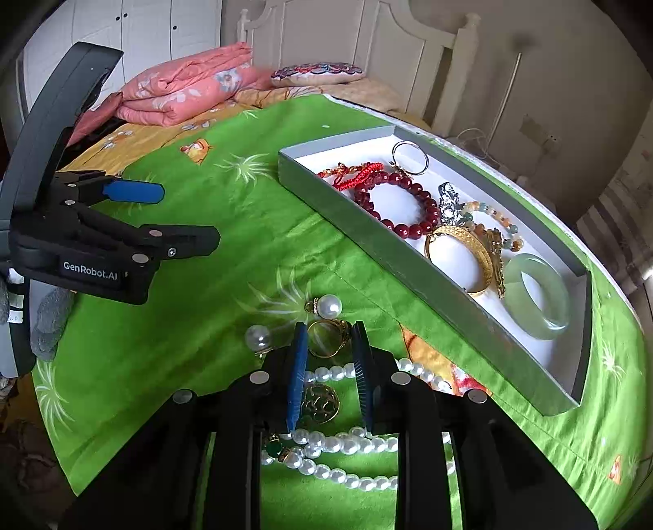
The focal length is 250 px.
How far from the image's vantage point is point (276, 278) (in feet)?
0.490

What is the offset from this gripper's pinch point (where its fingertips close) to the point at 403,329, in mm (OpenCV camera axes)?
(42, -2, 9)

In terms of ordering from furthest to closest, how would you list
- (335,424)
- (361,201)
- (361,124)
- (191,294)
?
(361,124) > (361,201) > (191,294) > (335,424)

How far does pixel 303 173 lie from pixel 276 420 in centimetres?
16.1

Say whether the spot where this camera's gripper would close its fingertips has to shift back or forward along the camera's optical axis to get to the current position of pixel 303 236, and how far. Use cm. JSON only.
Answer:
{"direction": "forward", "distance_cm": 4.4}

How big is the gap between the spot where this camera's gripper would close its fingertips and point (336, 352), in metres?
0.008

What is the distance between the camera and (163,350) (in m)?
0.112

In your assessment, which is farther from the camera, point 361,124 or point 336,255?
point 361,124

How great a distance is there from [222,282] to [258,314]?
0.032 m

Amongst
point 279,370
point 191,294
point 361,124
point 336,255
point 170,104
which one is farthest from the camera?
point 170,104

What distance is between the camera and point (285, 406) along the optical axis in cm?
6.5

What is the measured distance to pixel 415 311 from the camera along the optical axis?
0.145m

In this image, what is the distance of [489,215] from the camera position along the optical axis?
0.724ft

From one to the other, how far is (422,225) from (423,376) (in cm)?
11.0

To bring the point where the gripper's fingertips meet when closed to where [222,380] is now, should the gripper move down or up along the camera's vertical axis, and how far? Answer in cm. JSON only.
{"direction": "down", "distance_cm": 1.9}

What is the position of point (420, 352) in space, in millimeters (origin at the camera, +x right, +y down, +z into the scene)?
(52, 46, 130)

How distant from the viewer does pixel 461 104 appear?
28.29 inches

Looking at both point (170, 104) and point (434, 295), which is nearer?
point (434, 295)

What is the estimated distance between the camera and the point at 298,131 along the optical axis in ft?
0.935

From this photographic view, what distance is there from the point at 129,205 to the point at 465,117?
1.068 meters

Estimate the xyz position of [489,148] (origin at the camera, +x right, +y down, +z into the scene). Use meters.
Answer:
(0.625, -0.471, 0.743)

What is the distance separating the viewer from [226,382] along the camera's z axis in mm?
109

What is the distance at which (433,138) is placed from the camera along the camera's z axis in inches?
13.38

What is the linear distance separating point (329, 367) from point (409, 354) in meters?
0.045

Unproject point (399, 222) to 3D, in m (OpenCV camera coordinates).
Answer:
(0.056, -0.037, 0.191)

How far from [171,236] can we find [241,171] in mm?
132

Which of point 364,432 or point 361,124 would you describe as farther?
point 361,124
